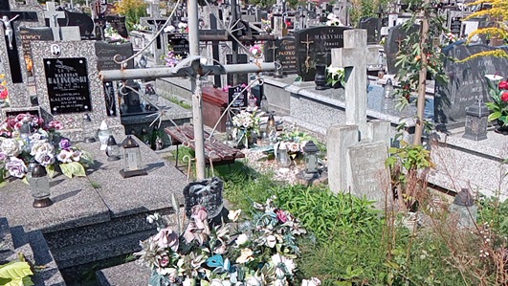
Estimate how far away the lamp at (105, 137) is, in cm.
442.2
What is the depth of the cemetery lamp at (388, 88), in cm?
576.9
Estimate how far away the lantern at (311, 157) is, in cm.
440.4
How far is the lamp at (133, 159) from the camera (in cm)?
381.2
